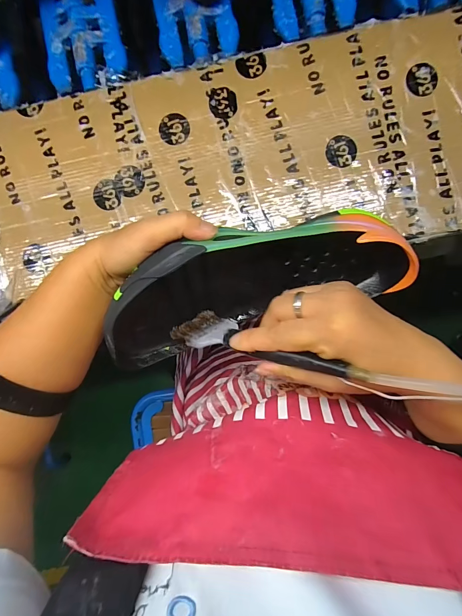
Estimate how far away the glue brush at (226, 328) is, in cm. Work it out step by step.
Edges: (170, 334), (366, 375)
Real size parallel to the image plane ≈ 15.0 cm
Size in the image = √((366 - 170)² + (375 - 334)²) = 200 px
Focal length ≈ 320 px
Distance = focal length · real size / size in the image = 320 · 15.0 / 200 = 24.0 cm
